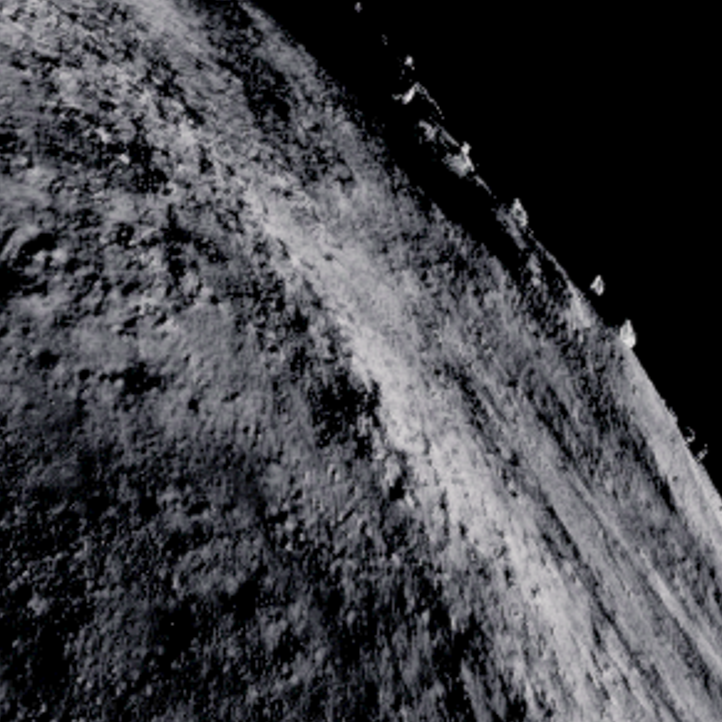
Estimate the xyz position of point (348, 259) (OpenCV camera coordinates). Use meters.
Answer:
(-0.94, -5.27, 44.89)

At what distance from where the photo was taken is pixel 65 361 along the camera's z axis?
13.4 m

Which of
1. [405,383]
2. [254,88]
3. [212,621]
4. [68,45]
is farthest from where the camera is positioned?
[254,88]

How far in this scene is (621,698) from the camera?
25.5 m

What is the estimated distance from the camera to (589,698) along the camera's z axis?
22.1 metres

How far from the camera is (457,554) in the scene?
21.7 meters

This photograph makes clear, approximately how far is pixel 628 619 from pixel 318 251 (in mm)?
22967

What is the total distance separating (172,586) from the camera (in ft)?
37.5

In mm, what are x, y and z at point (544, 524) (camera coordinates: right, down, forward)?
(8274, 7801, 37959)

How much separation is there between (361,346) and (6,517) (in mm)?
22035

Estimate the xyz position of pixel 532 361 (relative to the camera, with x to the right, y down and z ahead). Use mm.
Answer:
(13755, 519, 70118)

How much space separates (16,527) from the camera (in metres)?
9.96

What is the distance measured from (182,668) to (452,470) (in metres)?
19.5

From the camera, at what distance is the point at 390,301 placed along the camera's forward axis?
1837 inches

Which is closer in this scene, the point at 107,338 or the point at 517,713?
the point at 107,338

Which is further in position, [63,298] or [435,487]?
[435,487]

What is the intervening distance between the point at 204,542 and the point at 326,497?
5.07 metres

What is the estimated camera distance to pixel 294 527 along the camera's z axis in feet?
50.5

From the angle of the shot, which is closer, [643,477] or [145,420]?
[145,420]

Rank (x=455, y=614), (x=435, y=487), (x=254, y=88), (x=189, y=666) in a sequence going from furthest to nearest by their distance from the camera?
(x=254, y=88) → (x=435, y=487) → (x=455, y=614) → (x=189, y=666)

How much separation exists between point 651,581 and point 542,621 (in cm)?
3215

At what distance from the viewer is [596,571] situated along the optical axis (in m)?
40.9

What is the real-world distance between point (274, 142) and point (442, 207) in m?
35.2
